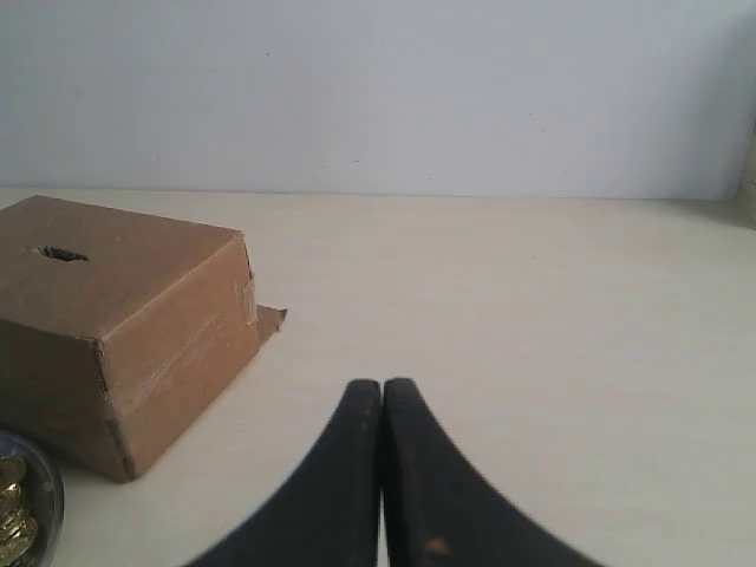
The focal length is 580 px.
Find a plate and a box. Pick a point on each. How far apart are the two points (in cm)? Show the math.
Plate: pixel (49, 495), depth ≈ 32.0 cm
Box: pixel (131, 318), depth ≈ 30.7 cm
Difference in the image plane ≈ 11.0 cm
Depth difference = 32.0 - 30.7 = 1.3 cm
Straight-line distance = √(difference in the image plane² + depth difference²) = √(11.0² + 1.3²) = 11.1 cm
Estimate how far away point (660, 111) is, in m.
0.59
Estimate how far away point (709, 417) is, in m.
0.37
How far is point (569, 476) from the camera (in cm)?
33.5
